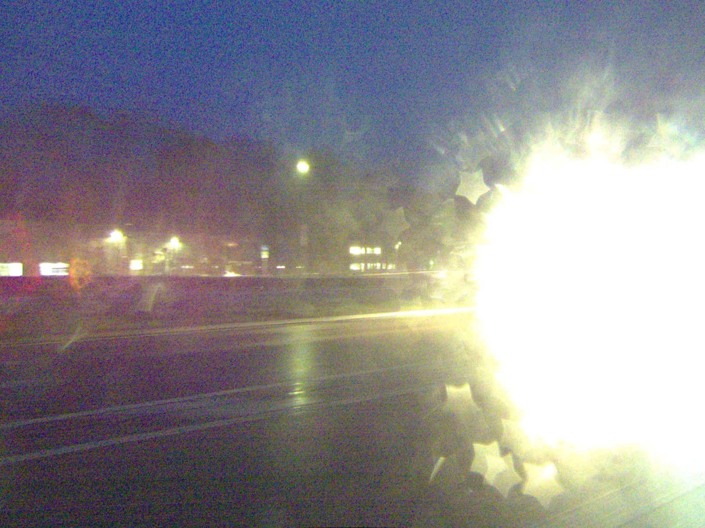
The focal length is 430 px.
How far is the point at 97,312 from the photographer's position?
1003 cm

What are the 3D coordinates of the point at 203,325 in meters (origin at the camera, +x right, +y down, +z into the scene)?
(-3.52, 1.39, 10.25)

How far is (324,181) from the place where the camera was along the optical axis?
2224 inches

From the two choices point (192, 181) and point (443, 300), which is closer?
point (443, 300)

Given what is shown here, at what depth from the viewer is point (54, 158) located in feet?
123

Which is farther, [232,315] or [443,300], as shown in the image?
[443,300]

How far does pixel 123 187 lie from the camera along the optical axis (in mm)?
38055

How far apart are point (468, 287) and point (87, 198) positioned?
35.5 meters

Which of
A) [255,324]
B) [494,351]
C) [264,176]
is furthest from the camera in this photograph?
[264,176]

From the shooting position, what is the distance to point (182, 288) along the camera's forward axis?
47.6 ft

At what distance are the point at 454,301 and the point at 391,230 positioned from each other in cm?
4633

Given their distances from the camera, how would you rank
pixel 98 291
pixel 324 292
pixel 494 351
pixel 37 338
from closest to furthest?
pixel 494 351 → pixel 37 338 → pixel 98 291 → pixel 324 292

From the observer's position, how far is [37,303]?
10.0 meters

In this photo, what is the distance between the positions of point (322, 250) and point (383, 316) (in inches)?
1555

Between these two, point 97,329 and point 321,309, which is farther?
point 321,309

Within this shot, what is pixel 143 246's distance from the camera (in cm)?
4504

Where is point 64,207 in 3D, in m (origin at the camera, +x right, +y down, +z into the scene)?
(-24.81, -4.68, 37.54)

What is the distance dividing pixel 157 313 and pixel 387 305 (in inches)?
266

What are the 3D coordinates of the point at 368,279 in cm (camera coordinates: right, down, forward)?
(69, 62, 1822)

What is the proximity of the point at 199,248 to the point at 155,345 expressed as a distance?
1317 inches

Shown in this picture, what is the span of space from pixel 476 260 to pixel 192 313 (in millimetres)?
69357

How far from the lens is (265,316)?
11.4 metres

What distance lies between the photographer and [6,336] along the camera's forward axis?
8.21 m
